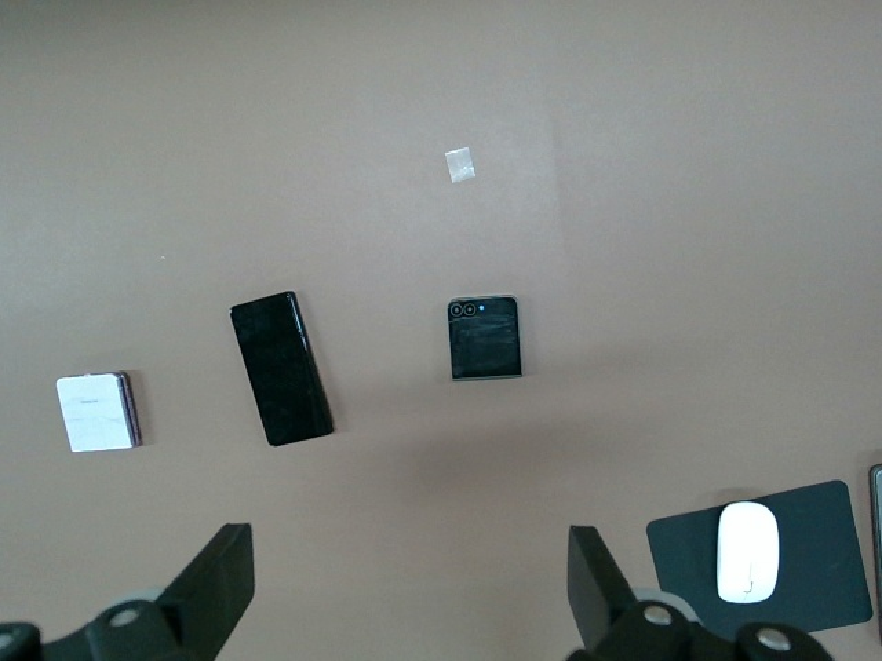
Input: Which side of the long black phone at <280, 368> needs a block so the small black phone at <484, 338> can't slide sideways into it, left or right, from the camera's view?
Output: right
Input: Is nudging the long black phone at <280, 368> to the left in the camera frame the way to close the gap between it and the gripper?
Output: no
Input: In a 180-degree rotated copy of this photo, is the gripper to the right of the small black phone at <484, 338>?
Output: yes
